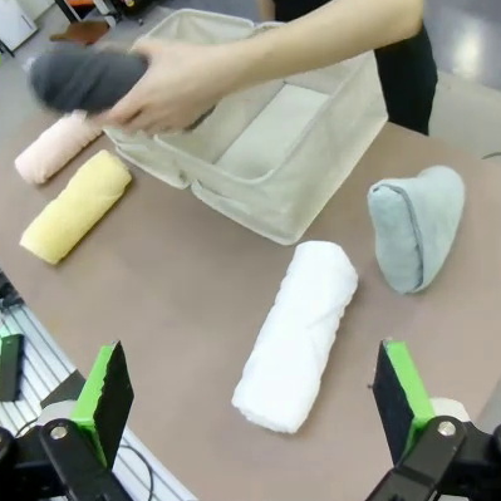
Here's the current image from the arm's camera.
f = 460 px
- For a loop over y counting down from height-1 in top-left-origin pixel coordinates, which is reached first, the pink roll at (70, 134) or the white roll at (276, 389)? Format: JSON
- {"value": "the white roll"}
- From this camera angle, which side of the white roll at (276, 389) should you avoid searching to find the pink roll at (70, 134): right or left? Format: JSON
- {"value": "right"}
- Tapping the pink roll at (70, 134) on its left side as the camera sees it: will that move the pink roll at (70, 134) away from the white roll at (276, 389)? Format: JSON
- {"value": "no"}
- A horizontal line sweeps up the photo from the bottom edge. Which of the pink roll at (70, 134) or the white roll at (276, 389) does it touch first? Format: JSON
- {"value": "the white roll"}
- If the white roll at (276, 389) and the yellow roll at (93, 191) were towed in a line straight toward the camera, would the white roll at (276, 389) be in front? Format: JSON
- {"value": "yes"}
- To bring the yellow roll at (93, 191) to the middle of the view, should the viewport pan right or left? Format: JSON
- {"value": "left"}
